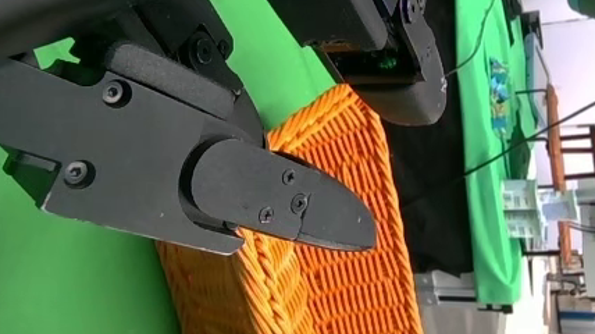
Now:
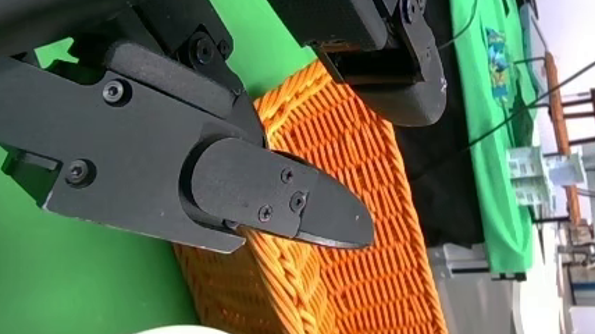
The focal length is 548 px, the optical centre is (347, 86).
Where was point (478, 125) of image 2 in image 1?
[475, 156]
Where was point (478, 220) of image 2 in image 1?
[469, 249]
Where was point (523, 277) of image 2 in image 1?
[509, 310]
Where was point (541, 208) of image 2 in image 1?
[532, 240]
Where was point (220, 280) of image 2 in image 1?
[208, 311]
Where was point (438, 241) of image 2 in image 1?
[427, 267]
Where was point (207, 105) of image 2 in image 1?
on the gripper
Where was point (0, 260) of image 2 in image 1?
out of view
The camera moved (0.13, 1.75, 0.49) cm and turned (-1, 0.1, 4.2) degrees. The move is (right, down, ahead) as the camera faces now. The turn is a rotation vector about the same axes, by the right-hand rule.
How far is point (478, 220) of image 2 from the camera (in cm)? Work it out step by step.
In image 1: (469, 249)
Lens distortion: small
Corrected for the turn = (469, 249) rotated by (1, -0.1, -4.2) degrees = (479, 229)
Parallax in y = 229 - 220 = 9 px, too small to triangulate
Depth ≈ 92.8 cm
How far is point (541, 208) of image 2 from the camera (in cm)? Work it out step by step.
In image 1: (532, 240)
Lens distortion: small
Corrected for the turn = (532, 240) rotated by (1, -0.1, -4.2) degrees = (540, 216)
Parallax in y = 216 - 208 = 8 px, too small to triangulate
Depth ≈ 106.8 cm
